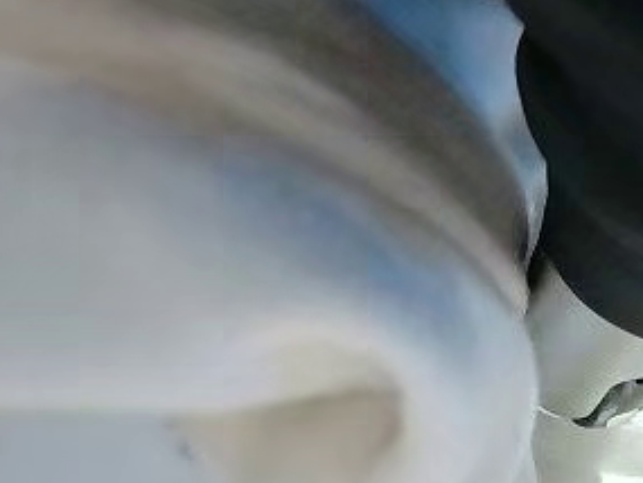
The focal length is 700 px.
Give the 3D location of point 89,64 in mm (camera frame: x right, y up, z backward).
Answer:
(-21, 16, -70)

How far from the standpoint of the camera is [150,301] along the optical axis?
0.220ft

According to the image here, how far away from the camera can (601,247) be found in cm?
6.5

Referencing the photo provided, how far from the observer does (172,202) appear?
6.6 centimetres

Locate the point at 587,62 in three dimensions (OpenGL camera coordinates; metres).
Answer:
(0.022, 0.015, -0.058)

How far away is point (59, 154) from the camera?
66 millimetres

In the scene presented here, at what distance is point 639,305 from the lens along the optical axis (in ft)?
0.215

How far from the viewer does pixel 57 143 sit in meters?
0.066

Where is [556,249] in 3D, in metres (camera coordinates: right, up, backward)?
(0.023, -0.001, -0.069)

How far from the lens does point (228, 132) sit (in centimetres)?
7.0

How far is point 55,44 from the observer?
70 mm

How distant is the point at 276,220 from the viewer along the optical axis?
6.8 centimetres
